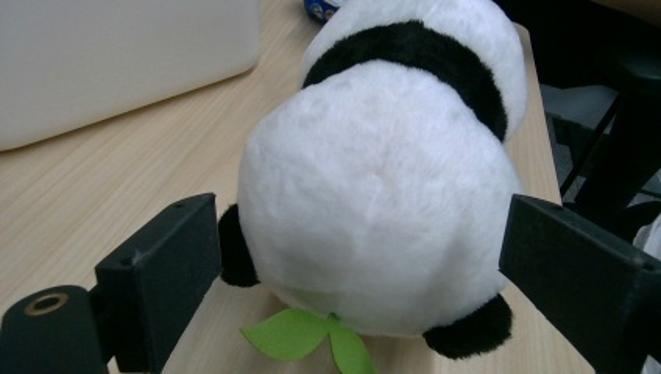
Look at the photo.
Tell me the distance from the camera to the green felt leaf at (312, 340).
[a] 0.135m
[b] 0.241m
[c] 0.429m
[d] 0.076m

a

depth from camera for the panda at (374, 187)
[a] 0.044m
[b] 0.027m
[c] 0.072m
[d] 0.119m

d

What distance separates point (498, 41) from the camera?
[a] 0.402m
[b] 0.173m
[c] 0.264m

b

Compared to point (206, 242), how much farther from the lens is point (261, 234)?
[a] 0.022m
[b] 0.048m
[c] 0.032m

b

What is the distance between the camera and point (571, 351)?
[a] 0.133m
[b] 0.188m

b

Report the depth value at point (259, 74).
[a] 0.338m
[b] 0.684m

a

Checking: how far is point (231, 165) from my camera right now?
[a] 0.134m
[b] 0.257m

b

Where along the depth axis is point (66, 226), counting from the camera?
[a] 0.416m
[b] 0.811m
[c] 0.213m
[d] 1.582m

c

